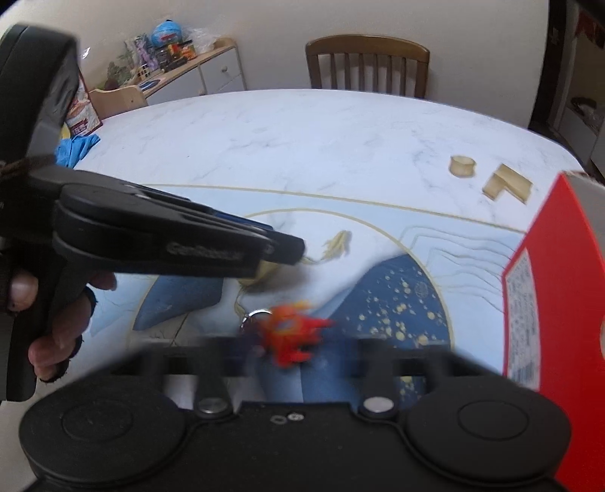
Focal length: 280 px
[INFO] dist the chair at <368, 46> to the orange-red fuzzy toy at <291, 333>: 105.3 cm
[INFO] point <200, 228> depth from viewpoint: 9.4 cm
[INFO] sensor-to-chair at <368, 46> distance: 78.2 cm
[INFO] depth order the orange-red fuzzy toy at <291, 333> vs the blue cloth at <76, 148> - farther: the blue cloth
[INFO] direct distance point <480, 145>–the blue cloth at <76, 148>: 77.9 cm
